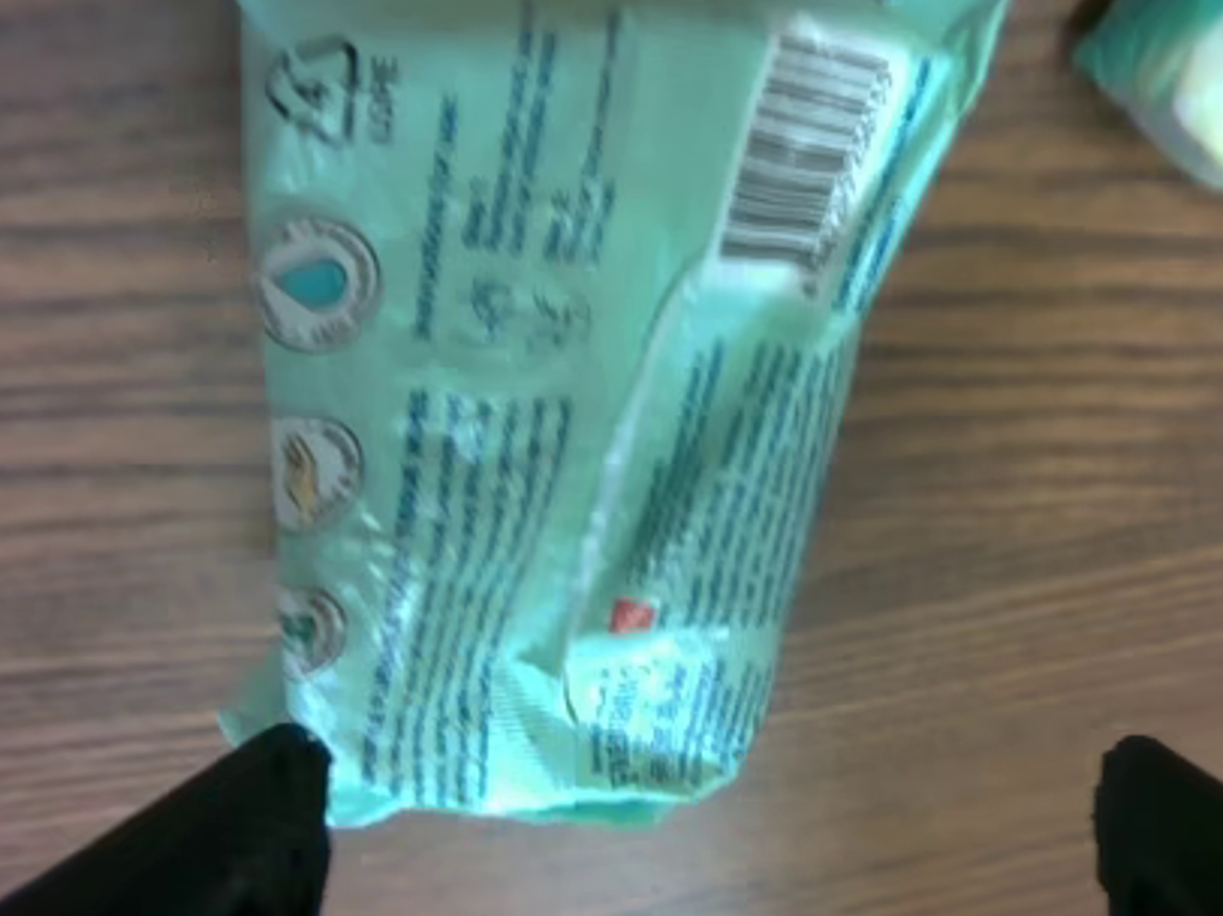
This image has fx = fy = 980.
[request] Hauling the green packet located at (x=603, y=122) over to the barcode located at (x=829, y=79), which side of the green packet located at (x=603, y=122) is the leading side, right or left?
[reply] Right
[request] If the green packet located at (x=603, y=122) were knocked directly away from the barcode located at (x=829, y=79), would it slide toward the right or left edge of the picture?
[reply] Left
